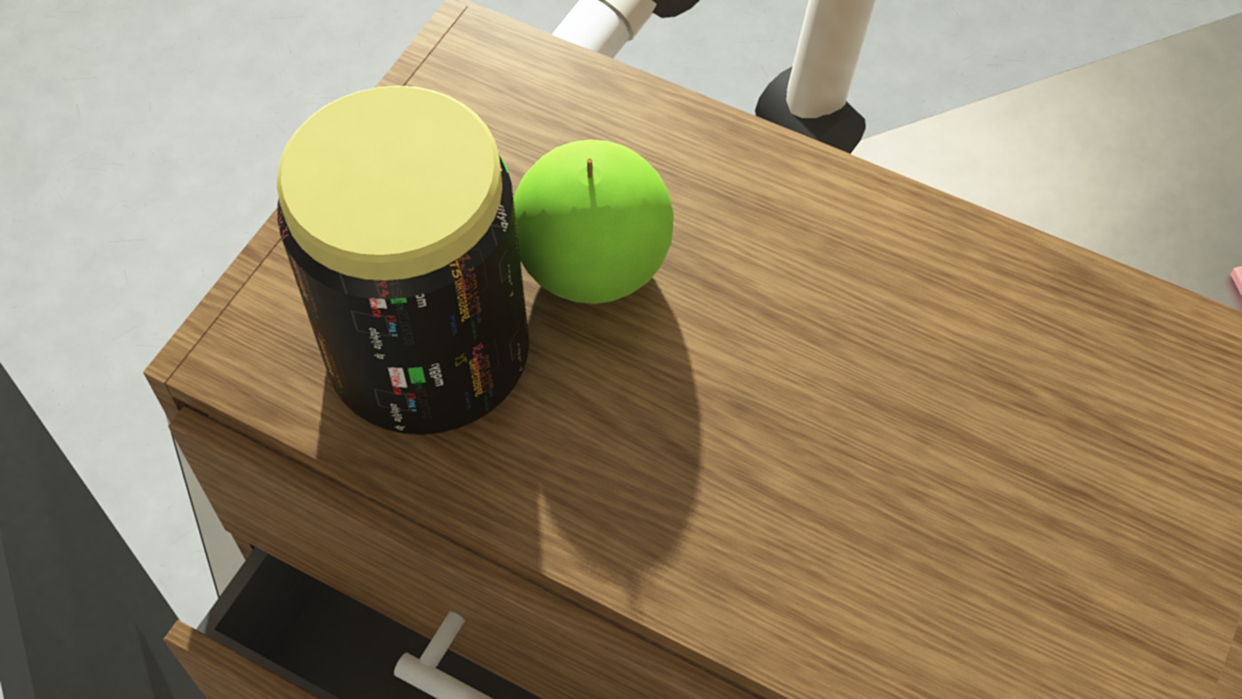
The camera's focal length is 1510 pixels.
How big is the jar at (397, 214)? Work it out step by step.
Real size ≈ 14.6 cm
Edge pixels: (356, 92), (469, 423)
Size in pixels = √((469 - 356)² + (423 - 92)²) = 350 px
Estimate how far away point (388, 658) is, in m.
0.842
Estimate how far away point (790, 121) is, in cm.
135.4
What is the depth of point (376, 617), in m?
0.854
